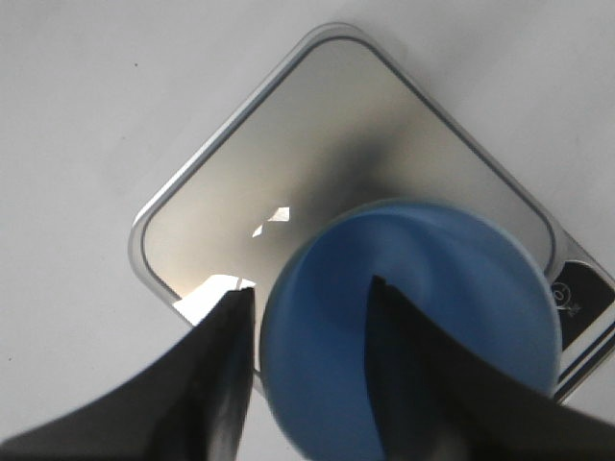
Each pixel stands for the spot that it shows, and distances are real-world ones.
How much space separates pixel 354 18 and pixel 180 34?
0.279ft

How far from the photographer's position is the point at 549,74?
0.751 feet

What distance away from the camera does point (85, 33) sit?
0.23 metres

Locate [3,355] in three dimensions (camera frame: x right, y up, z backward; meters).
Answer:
(-0.154, -0.074, -0.239)

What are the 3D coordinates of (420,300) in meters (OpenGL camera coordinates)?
(0.043, -0.035, -0.181)

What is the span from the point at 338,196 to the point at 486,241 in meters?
0.08

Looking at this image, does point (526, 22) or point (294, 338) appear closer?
point (294, 338)

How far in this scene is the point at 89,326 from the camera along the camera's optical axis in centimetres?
23.8

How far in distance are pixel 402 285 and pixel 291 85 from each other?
3.68 inches

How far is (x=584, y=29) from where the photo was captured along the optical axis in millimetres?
228

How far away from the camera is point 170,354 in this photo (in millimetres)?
84

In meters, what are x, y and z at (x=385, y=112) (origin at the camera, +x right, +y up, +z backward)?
(0.032, 0.040, -0.197)

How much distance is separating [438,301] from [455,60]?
0.402 feet

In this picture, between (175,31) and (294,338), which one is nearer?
(294,338)

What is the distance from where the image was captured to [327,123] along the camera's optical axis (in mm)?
198

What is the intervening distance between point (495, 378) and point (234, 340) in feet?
0.16

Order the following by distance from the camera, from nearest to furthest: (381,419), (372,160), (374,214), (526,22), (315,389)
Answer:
(381,419) < (315,389) < (374,214) < (372,160) < (526,22)

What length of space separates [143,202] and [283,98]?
9.1 cm

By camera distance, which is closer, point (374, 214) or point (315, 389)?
point (315, 389)

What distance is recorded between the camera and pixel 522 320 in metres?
0.13

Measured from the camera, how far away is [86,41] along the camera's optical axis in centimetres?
23.2

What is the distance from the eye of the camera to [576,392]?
0.24 m

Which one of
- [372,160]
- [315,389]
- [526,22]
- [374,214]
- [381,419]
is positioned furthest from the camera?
[526,22]
